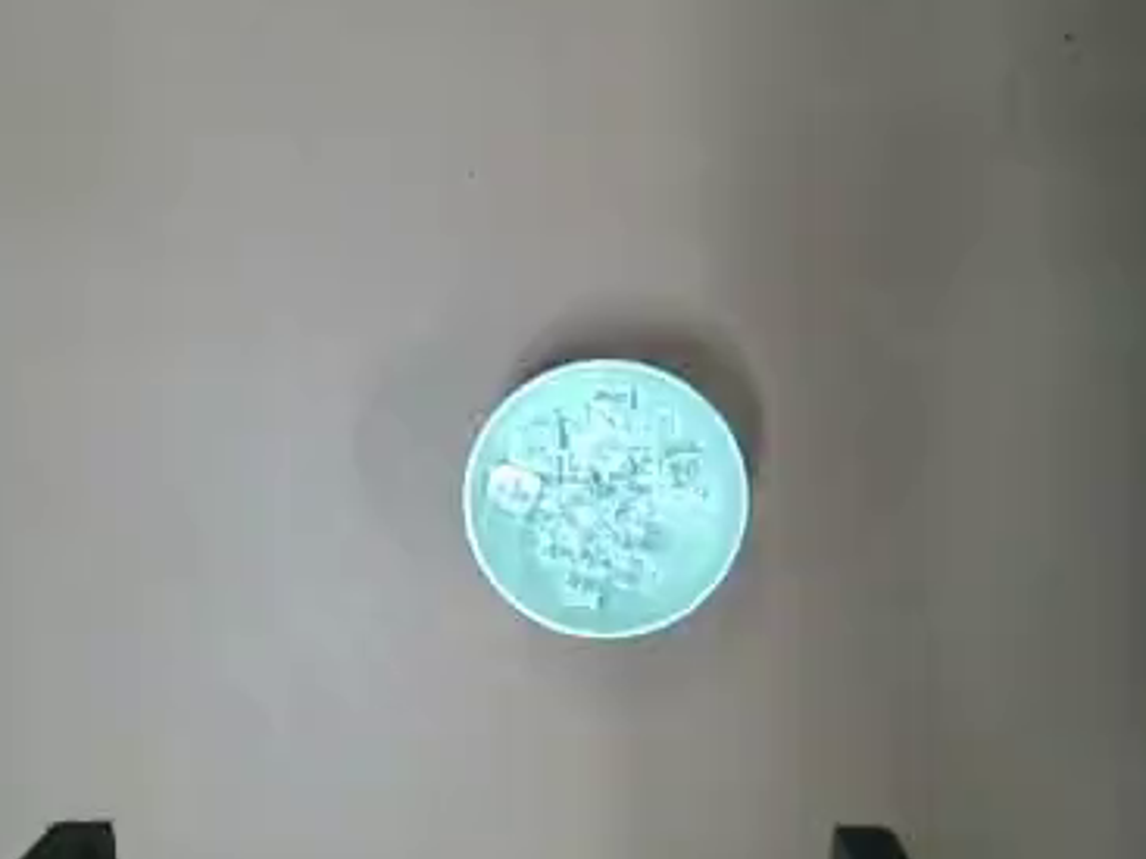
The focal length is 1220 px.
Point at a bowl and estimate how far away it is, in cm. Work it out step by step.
Position in the image: (704, 573)
Edges: (463, 499), (750, 499)
Size in the image = 750 - 463 = 287 px
Real size ~ 13.8 cm
Distance = focal length * real size / size in the image = 1220 * 13.8 / 287 = 58.7 cm
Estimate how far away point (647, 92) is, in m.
0.598
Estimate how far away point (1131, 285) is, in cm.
60.8
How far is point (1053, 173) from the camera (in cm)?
60.0
